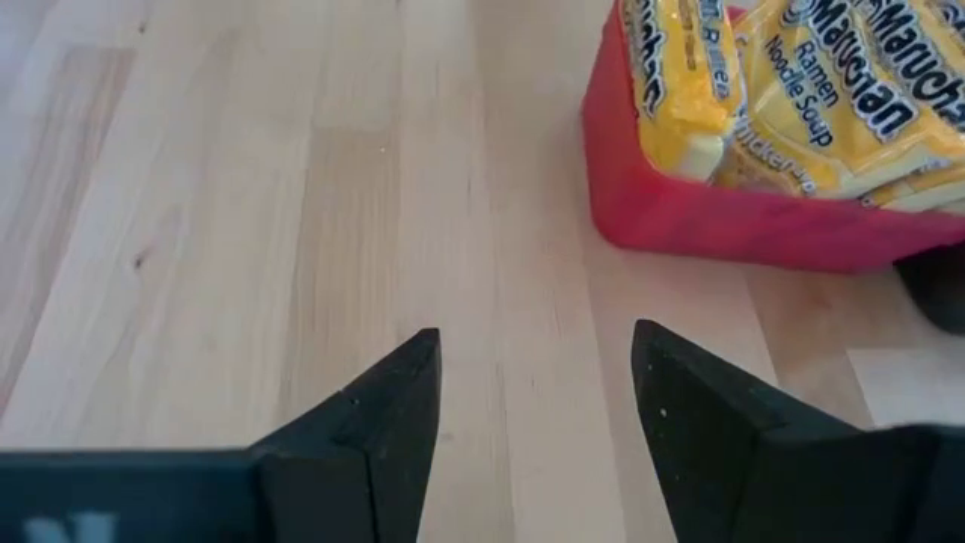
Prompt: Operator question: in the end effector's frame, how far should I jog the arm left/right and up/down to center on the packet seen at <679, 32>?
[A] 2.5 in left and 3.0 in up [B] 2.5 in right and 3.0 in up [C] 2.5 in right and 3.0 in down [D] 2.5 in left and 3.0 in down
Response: B

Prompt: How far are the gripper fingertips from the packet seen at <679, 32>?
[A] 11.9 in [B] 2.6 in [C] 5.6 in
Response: C

